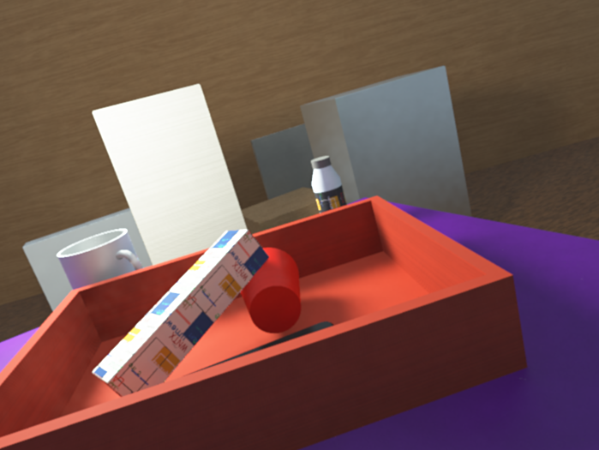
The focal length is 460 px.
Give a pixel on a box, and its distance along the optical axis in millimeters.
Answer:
(182,315), 419 millimeters

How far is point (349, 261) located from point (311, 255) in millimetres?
51

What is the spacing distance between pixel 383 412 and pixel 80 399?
0.31m

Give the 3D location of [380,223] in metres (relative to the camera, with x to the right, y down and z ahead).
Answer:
(0.102, -0.002, 0.570)

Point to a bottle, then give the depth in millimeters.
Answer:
[326,185], 713 millimeters

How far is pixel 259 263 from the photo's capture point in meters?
0.47

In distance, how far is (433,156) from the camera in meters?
2.40

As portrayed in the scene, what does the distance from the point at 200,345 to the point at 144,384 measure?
0.10 meters

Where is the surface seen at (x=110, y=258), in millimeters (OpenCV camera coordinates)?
(-243, 43, 593)

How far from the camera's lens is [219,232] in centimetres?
201.7

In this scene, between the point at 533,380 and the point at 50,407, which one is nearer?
the point at 533,380

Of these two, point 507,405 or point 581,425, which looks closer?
point 581,425

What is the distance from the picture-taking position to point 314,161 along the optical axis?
28.10 inches

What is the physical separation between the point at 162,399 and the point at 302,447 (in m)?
0.10

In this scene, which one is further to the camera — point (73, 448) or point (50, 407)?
point (50, 407)

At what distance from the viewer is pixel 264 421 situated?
306 millimetres

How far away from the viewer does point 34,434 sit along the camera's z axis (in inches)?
11.32

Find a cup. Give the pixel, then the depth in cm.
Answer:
(274, 293), 43.9 cm

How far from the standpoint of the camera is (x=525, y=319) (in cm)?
38.3

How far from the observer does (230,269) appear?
45.3 cm
